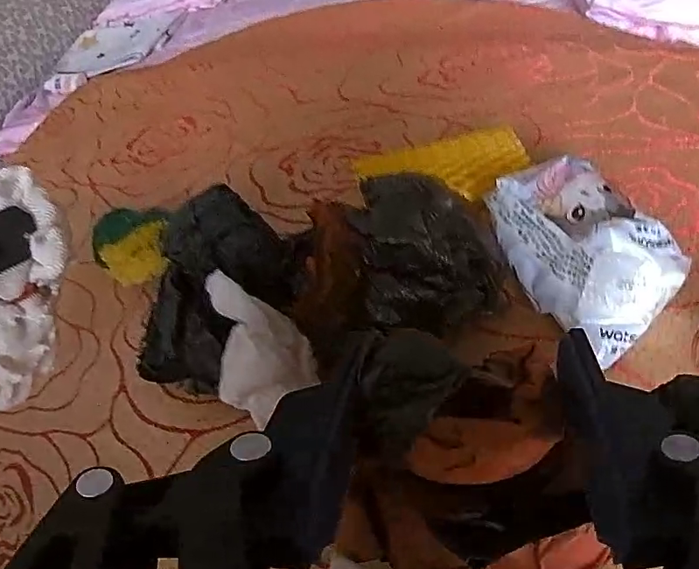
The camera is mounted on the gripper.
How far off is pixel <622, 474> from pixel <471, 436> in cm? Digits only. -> 3.4
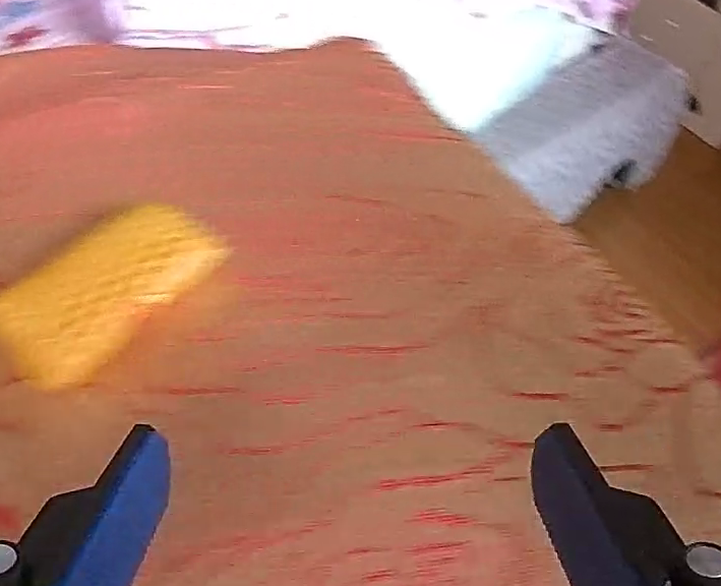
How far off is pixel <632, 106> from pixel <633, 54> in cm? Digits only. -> 14.8
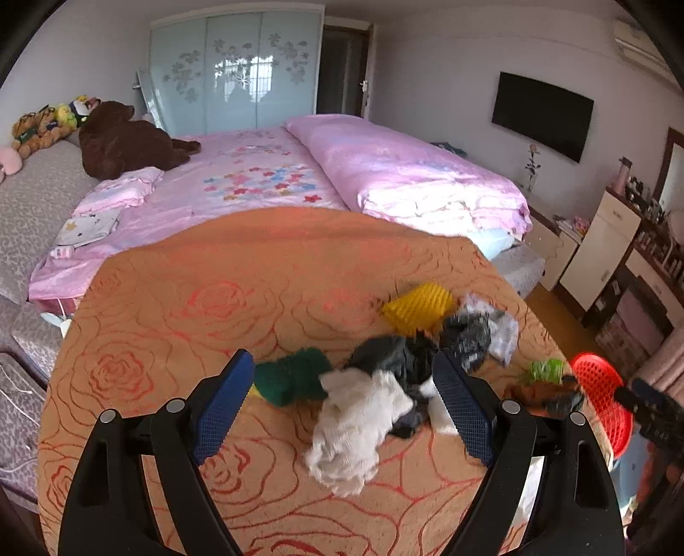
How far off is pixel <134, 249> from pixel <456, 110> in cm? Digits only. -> 287.2
